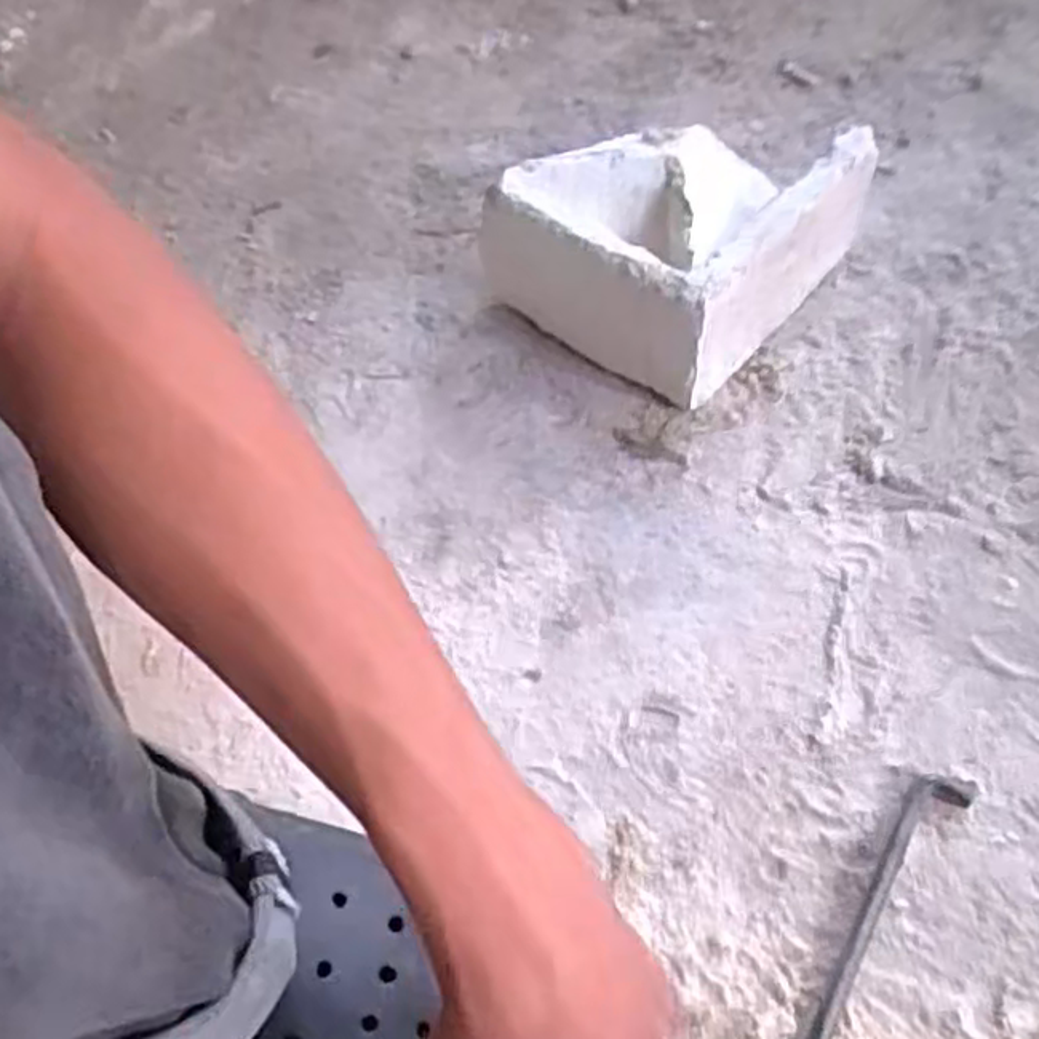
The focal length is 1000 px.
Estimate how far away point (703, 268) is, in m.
0.616
